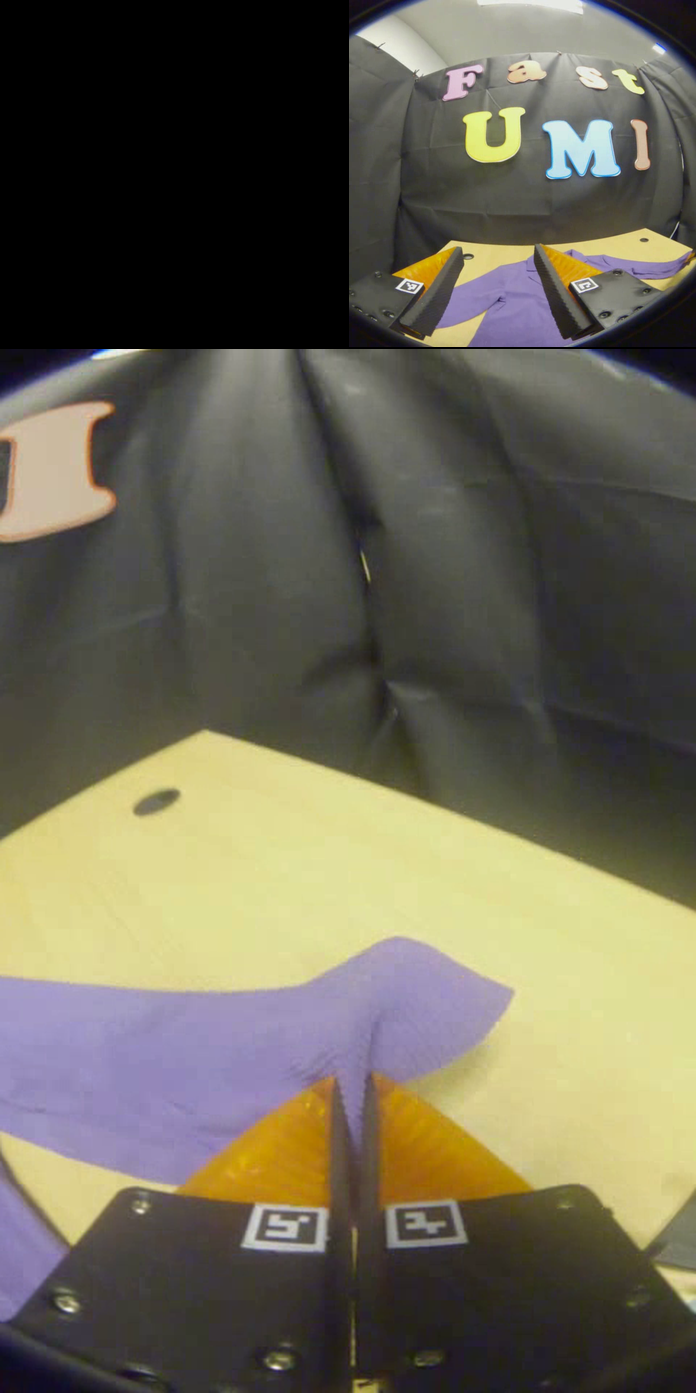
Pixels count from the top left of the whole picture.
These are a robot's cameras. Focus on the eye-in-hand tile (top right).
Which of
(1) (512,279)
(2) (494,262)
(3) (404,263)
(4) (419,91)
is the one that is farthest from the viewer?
(4) (419,91)

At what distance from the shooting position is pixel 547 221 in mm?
742

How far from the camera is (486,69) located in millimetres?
910

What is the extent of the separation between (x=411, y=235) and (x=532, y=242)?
2.683 ft

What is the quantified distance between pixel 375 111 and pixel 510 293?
4.271 ft

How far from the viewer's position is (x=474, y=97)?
2.873ft

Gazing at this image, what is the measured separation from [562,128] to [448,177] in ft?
2.315

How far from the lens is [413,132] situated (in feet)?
2.844

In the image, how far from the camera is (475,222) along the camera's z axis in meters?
0.766

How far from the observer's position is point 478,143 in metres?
0.821

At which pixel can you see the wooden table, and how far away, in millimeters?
(498, 253), 619 millimeters

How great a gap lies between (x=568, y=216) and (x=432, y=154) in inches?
34.68

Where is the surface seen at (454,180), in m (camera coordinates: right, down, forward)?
(-0.376, 0.047, 0.800)

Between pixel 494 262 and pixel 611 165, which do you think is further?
pixel 611 165

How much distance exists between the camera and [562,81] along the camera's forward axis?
79.5cm

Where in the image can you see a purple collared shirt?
[518,299]

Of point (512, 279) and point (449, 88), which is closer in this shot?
point (512, 279)

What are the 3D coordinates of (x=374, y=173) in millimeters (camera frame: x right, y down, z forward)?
(-878, -9, 604)

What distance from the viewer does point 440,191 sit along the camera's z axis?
79.8cm
